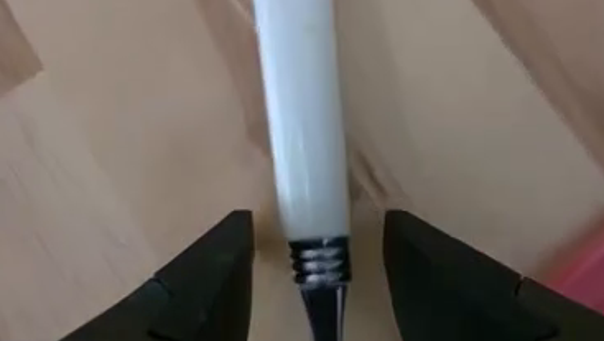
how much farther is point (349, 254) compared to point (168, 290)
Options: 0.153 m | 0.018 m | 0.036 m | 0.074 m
0.036 m
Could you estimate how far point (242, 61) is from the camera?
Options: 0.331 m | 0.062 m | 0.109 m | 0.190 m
0.109 m
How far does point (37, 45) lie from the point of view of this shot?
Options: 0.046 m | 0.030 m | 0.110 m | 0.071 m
0.110 m
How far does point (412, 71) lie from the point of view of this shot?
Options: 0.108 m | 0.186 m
0.108 m
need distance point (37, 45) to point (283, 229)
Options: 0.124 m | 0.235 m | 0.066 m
0.066 m
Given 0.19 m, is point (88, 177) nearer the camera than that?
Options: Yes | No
Yes
